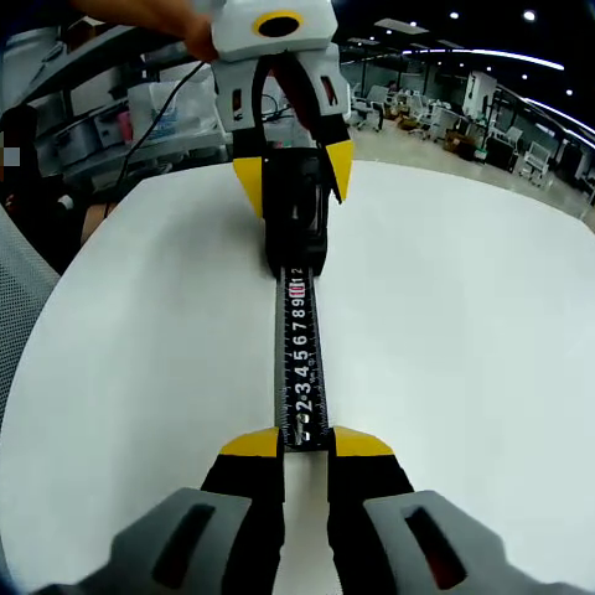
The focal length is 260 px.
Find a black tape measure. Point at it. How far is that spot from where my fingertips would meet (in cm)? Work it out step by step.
Where the fingertips would meet: at (319, 424), depth ≈ 12.5 cm
Black tape measure: at (301, 391), depth ≈ 13.0 cm
Ahead = object depth − fingertip depth = 13.0 − 12.5 = 0.5 cm
Right of the fingertips ≈ -0.9 cm
Down from the fingertips ≈ -1.7 cm
Distance = √(ahead² + right² + down²) = √(0.5² + (-0.9)² + (-1.7)²) = 2.0 cm
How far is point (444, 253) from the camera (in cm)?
23.1
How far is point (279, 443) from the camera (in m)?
0.091
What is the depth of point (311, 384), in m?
0.133
